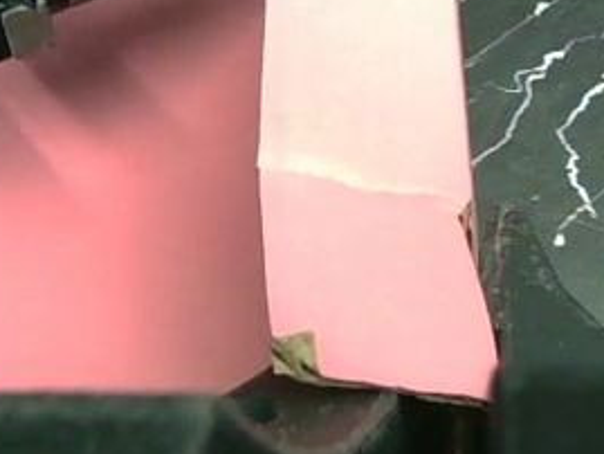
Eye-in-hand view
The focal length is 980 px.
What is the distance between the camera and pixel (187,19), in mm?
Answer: 208
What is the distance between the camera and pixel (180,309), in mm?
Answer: 179
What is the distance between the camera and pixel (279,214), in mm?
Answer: 97
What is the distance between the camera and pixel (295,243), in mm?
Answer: 95
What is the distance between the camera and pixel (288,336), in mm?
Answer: 90
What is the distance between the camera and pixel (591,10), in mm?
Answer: 214
